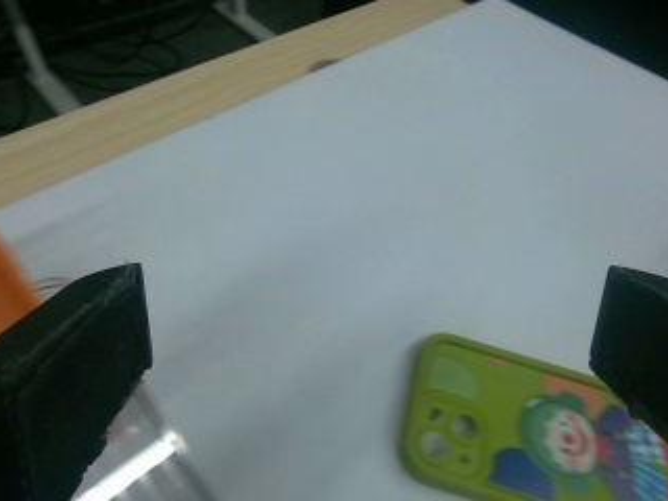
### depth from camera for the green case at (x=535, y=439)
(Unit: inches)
8.3 inches

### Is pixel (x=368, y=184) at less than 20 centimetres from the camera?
nope

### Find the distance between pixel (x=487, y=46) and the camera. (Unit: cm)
45.5 centimetres

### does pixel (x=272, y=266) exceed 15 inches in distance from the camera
nope

